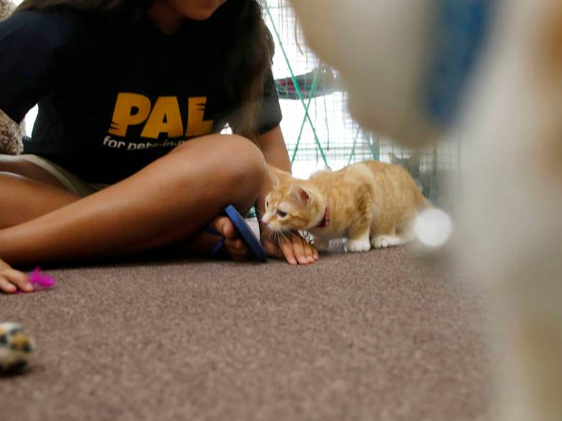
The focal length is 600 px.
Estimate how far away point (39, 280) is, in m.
0.915
